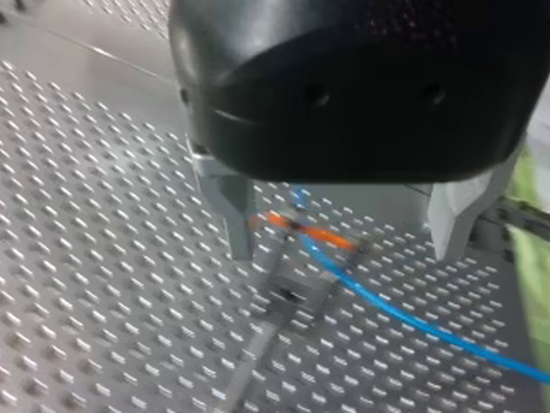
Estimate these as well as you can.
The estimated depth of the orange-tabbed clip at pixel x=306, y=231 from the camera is 419 mm.
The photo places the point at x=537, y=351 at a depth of 405 mm.
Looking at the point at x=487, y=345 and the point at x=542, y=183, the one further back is the point at x=542, y=183.
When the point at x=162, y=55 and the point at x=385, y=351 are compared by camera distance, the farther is the point at x=162, y=55.
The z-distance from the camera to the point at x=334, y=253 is 411 mm.
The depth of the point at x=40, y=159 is 385 mm.
